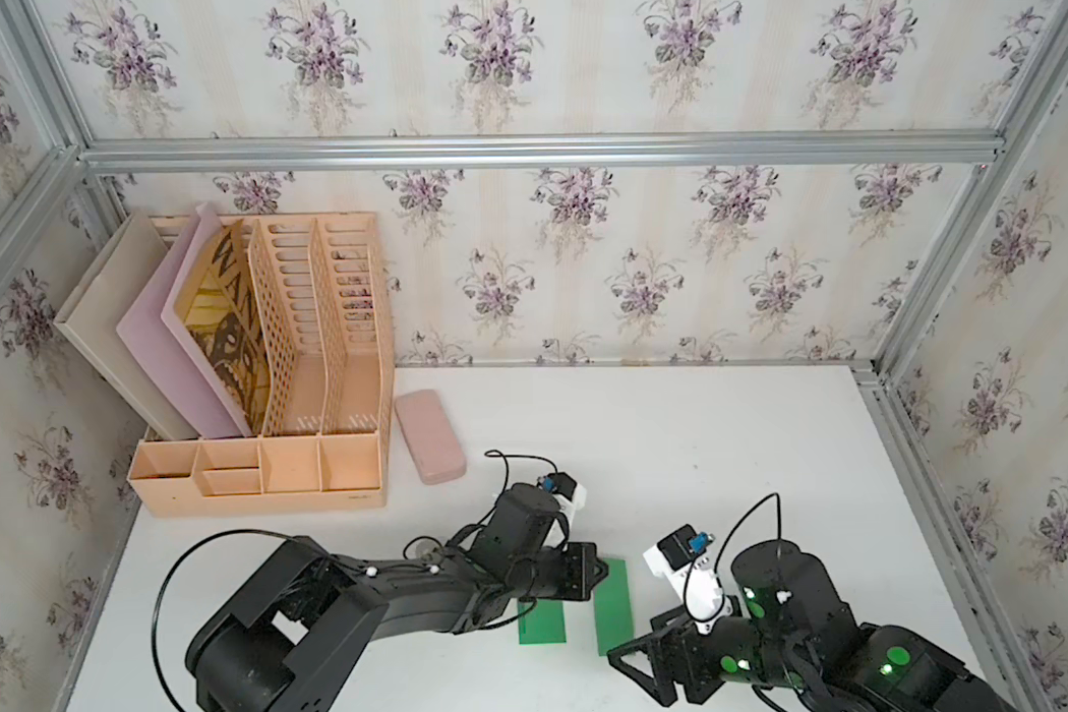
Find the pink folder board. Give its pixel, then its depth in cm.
(154, 317), 86.9 cm
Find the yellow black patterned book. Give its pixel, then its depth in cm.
(220, 307), 100.0 cm
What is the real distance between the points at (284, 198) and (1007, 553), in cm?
111.9
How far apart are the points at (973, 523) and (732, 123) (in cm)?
66.6
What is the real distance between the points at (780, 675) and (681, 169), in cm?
71.1
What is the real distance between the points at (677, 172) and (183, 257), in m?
0.669
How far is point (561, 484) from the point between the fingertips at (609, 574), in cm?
13.8
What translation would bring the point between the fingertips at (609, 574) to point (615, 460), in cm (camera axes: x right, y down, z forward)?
3.3, -13.6, 17.5
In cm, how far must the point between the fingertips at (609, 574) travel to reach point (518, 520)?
23.0
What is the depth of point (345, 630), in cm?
50.6
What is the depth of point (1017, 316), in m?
0.972
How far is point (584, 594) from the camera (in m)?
0.821
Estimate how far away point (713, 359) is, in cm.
126.8
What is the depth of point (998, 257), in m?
1.023
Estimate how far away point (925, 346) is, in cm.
120.5
